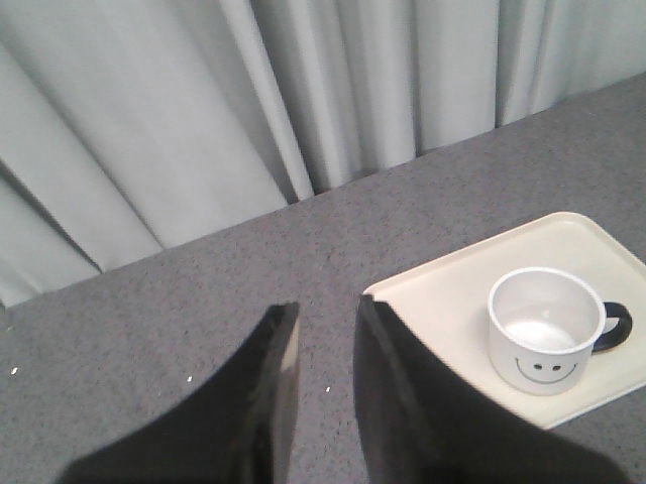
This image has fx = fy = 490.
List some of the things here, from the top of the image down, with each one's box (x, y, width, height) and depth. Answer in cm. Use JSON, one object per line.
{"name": "white curtain", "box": [0, 0, 646, 306], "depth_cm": 59.6}
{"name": "cream tray", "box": [365, 212, 281, 217], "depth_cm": 56.6}
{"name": "white mug", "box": [488, 267, 144, 128], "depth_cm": 50.3}

